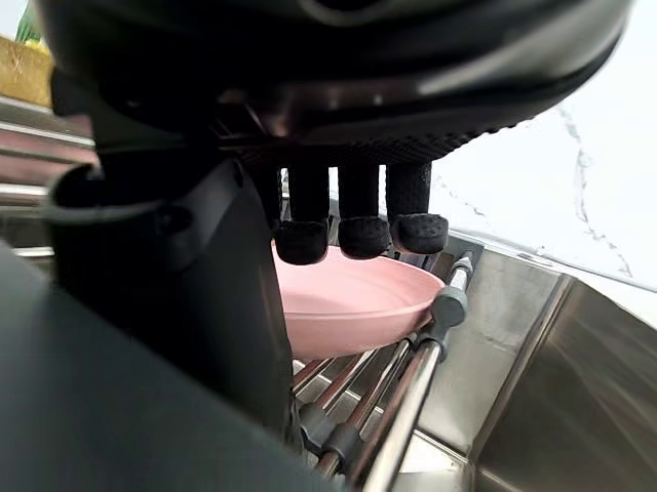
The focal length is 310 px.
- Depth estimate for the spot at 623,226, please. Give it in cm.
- Approx. 35.0 centimetres
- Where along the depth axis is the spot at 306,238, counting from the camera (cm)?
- Approx. 12.8 centimetres
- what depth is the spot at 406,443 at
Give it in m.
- Approx. 0.094 metres
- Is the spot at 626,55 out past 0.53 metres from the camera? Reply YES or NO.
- NO
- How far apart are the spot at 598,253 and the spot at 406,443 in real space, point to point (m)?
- Approx. 0.399 metres
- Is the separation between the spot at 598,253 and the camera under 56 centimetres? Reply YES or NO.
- YES
